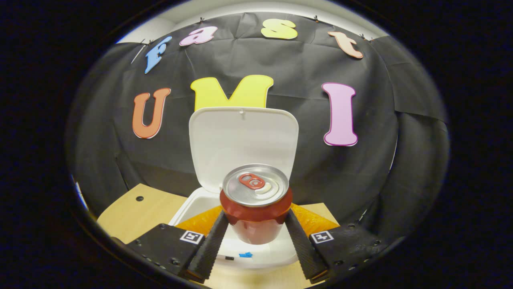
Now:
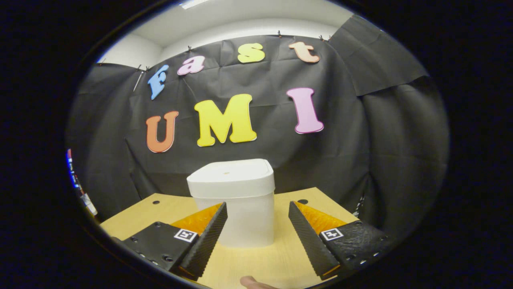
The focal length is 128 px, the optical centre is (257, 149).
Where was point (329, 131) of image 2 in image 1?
[359, 144]
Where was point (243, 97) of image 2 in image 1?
[262, 79]
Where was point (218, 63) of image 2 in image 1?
[233, 34]
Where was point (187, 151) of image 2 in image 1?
[176, 140]
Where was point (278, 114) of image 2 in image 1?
[306, 111]
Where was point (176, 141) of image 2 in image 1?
[163, 126]
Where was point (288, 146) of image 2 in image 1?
[310, 156]
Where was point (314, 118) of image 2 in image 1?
[350, 128]
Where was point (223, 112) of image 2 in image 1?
[228, 96]
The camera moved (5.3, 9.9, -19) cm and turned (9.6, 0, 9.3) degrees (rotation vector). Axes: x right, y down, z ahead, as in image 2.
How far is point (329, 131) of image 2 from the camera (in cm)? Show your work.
Match in image 1: (359, 144)
Lens distortion: too large to triangulate
Depth by eye ~ 65.0 cm
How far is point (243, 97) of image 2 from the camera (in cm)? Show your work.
Match in image 1: (262, 79)
Lens distortion: too large to triangulate
Depth by eye ~ 67.5 cm
